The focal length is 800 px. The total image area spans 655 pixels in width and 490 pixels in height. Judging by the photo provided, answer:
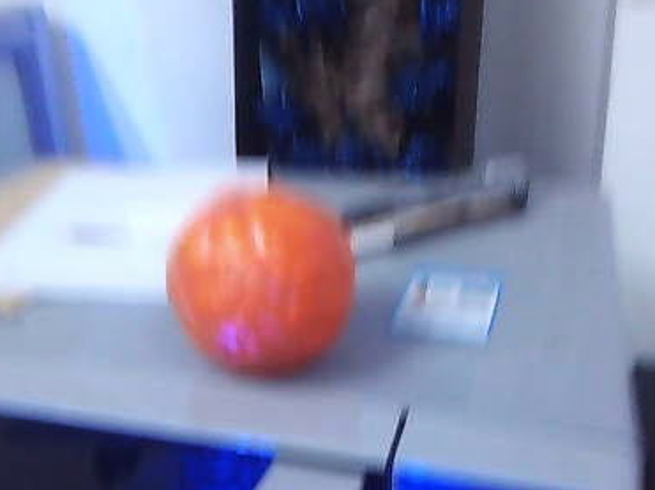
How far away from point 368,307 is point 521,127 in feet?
1.662

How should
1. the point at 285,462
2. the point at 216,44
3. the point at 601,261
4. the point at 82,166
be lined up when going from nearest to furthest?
1. the point at 285,462
2. the point at 601,261
3. the point at 82,166
4. the point at 216,44

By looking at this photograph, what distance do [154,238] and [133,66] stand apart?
0.521 m

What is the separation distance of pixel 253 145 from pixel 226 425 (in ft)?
1.614

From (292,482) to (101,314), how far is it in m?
0.152

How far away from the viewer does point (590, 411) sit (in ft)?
0.981

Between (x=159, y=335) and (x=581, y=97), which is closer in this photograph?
(x=159, y=335)

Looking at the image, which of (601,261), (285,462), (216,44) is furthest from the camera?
(216,44)

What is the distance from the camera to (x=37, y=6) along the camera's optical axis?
904 millimetres

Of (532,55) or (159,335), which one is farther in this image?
(532,55)

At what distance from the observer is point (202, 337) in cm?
30.7

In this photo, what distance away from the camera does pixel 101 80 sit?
0.950 metres

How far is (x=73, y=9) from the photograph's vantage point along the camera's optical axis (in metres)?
0.927

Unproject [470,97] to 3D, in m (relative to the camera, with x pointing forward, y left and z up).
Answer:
(0.703, -0.124, 0.128)

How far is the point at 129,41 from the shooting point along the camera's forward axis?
921 millimetres

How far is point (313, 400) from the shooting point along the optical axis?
31.0 centimetres

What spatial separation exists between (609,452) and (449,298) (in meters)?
0.124

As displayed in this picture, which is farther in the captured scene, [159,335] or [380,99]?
[380,99]

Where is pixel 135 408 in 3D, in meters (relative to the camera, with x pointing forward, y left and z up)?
(0.309, 0.075, -0.063)

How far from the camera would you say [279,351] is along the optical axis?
29.8 cm

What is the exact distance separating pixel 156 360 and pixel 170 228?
15.4 cm

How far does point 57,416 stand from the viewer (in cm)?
30.6

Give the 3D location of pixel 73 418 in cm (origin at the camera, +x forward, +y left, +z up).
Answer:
(30.5, 9.7, -6.7)
